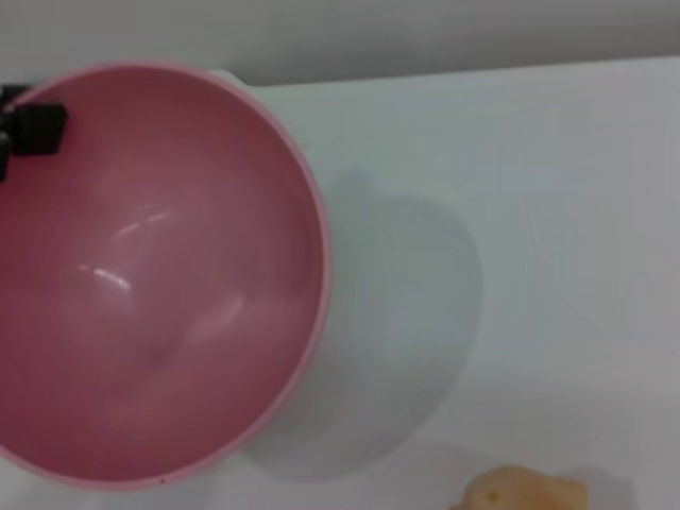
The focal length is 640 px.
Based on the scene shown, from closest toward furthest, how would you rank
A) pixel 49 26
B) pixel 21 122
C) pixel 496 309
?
pixel 21 122 → pixel 496 309 → pixel 49 26

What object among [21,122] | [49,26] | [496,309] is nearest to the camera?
[21,122]

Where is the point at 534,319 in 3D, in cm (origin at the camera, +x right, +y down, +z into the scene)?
(9.1, 3.0, 31.3)

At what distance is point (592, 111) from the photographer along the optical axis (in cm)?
35.5

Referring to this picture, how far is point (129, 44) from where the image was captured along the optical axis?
53.2 cm

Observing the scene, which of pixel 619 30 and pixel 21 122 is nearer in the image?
pixel 21 122

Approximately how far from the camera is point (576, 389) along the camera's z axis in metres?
0.288

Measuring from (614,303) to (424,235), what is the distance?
0.338ft

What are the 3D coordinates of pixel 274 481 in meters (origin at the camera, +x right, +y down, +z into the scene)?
(-0.035, 0.108, 0.309)

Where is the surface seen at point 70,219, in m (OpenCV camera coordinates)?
(-0.128, -0.017, 0.300)

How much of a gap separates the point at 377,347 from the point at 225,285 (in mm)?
84

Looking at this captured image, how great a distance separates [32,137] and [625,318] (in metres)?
0.267

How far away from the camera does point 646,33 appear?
37.0 centimetres

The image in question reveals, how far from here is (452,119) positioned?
1.279 feet

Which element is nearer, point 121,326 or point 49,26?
point 121,326

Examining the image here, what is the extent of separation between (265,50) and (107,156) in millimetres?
226

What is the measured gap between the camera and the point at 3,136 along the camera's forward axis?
0.810 feet

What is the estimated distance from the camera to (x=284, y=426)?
0.323 m

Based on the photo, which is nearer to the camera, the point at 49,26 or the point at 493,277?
the point at 493,277

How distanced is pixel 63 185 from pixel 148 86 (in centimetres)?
6.8

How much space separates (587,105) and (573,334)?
0.443ft

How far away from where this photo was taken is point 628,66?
0.361m

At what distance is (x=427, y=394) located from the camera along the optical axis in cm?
30.9
